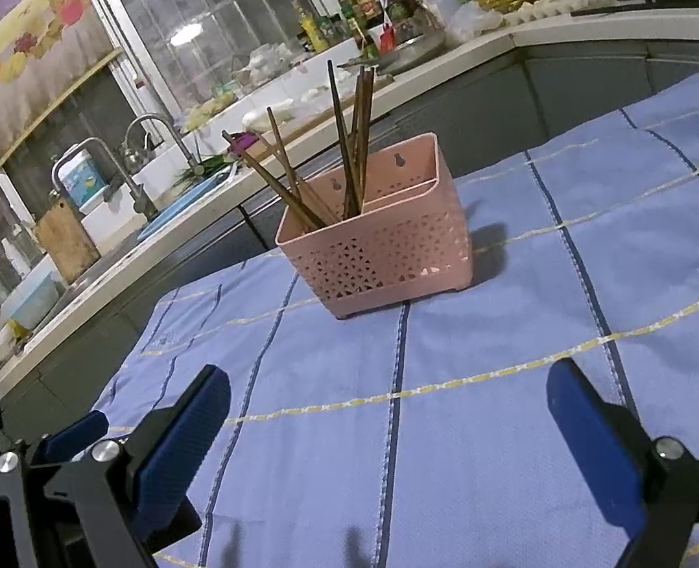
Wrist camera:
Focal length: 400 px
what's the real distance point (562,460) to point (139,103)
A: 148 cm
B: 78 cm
A
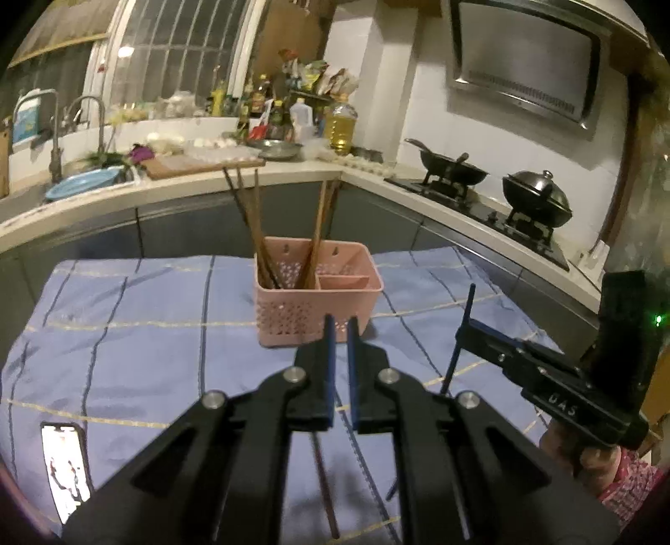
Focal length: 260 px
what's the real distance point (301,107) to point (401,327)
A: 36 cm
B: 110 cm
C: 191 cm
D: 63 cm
B
